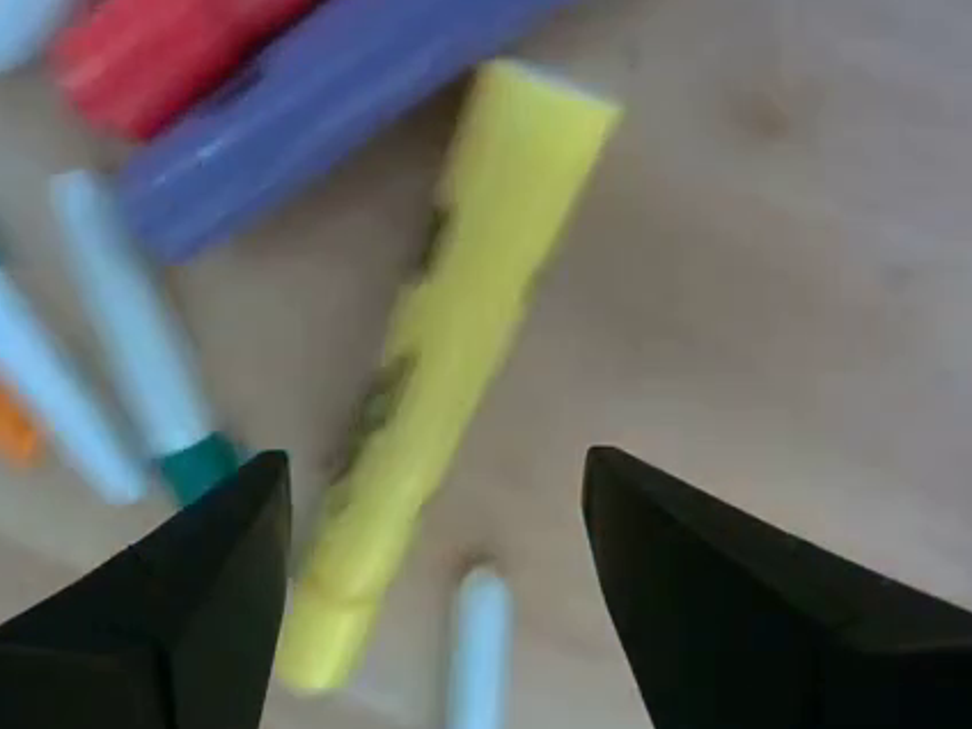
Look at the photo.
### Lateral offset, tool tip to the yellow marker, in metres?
To be in line with the yellow marker, the fingertips should slide 0.005 m to the left.

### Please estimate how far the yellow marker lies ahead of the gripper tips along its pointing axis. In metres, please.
Measured along the approach axis, the fingertips are short of the yellow marker by 0.006 m.

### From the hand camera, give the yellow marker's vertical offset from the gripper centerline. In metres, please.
In the end effector frame, the vertical misalignment between the approach axis and the yellow marker is 0.017 m up.

